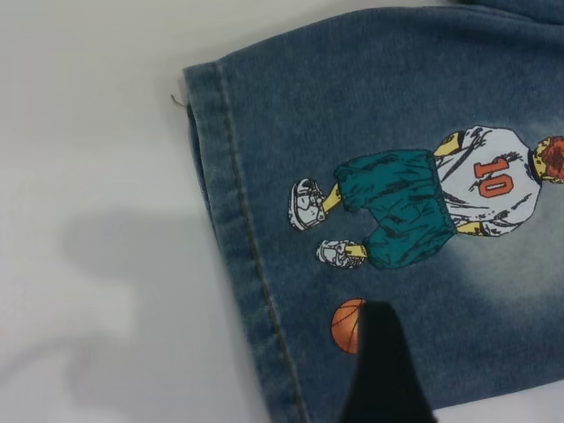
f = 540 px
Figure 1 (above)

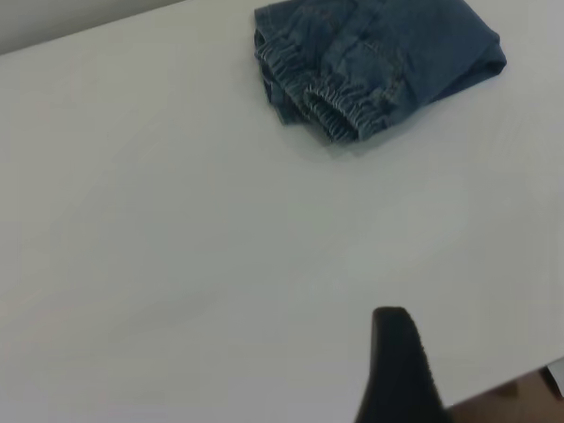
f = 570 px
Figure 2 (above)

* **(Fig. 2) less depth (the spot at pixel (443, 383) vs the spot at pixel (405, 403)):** spot at pixel (405, 403)
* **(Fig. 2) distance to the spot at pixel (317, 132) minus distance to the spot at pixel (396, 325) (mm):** 520
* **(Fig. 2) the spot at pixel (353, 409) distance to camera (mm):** 510
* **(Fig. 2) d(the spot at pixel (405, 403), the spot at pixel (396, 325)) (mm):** 28
